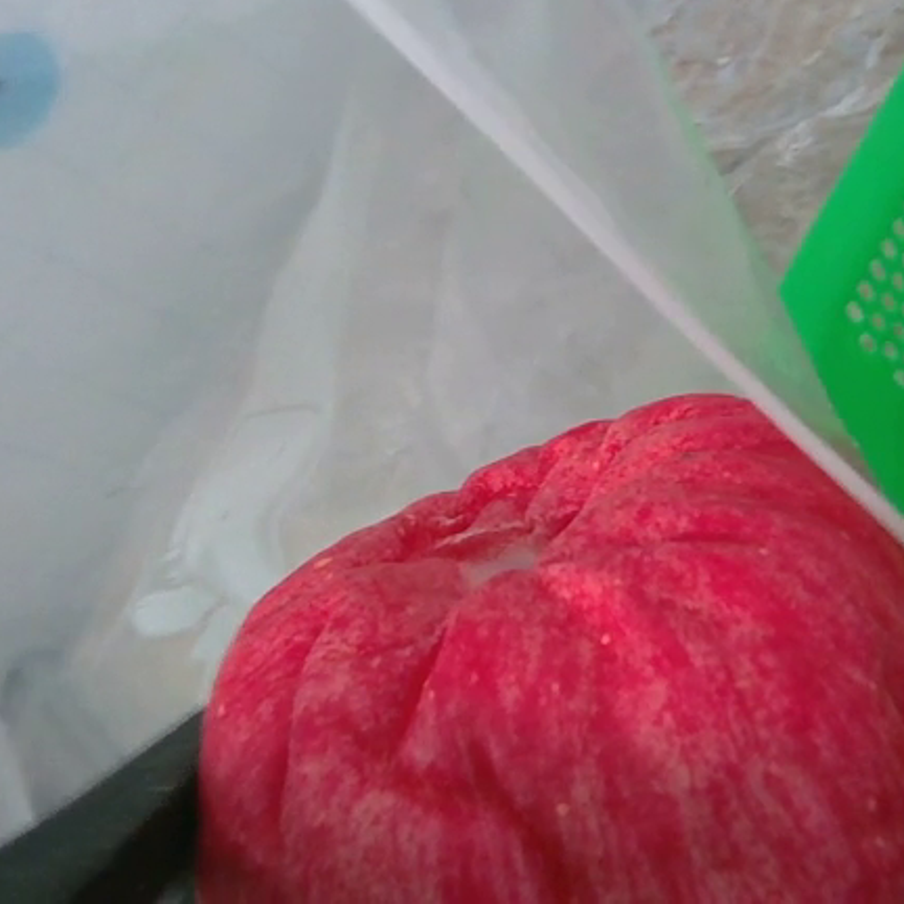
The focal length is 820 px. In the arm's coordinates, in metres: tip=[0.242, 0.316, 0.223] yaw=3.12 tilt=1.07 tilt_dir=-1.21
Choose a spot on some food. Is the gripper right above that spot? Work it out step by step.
Food: pixel (630, 668)
Where the gripper would land: (592, 702)
Offset right in the image ≈ 0.020 m
Offset up in the image ≈ -0.002 m
Image right, in the arm's axes = (cos(yaw), sin(yaw)) = (cos(3.12), sin(3.12)) = (-1.000, 0.022)
Image up, in the arm's axes = (-sin(yaw), cos(yaw)) = (-0.022, -1.000)
Move = offset right * image right + offset up * image up = 0.020 * (-1.000, 0.022) + (-0.002) * (-0.022, -1.000) = (-0.020, 0.002) m
Goal = tip + move = (0.242, 0.316) + (-0.020, 0.002) = (0.222, 0.318) m
Distance to move = sqrt((-0.020)^2 + 0.002^2) = 0.02010 m
Lined up (within 0.02 m)? 0.02010 >= 0.02, so no
